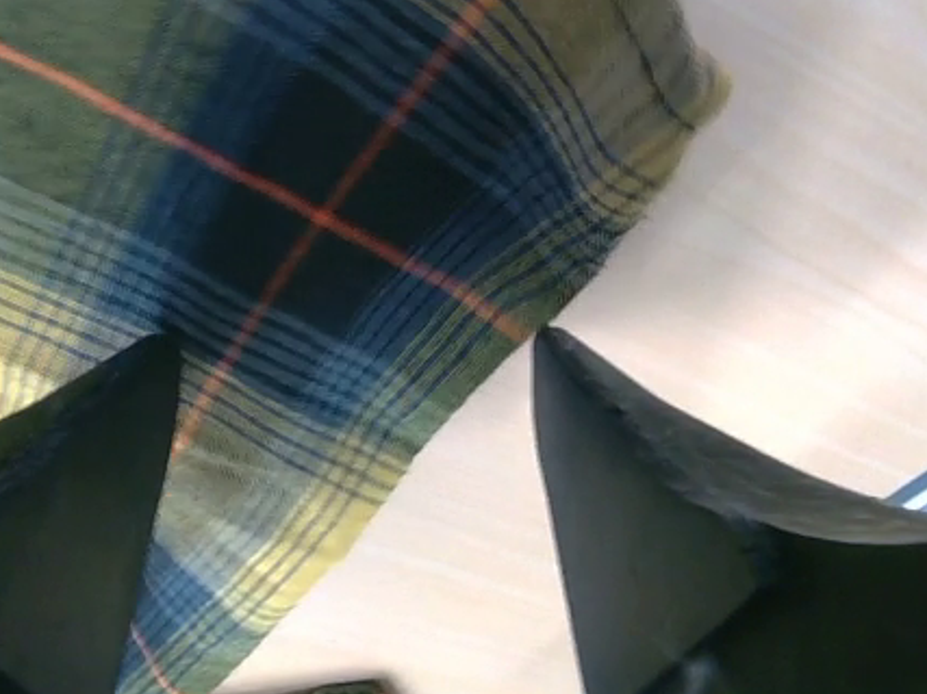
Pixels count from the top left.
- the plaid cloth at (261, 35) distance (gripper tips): 2.3 inches
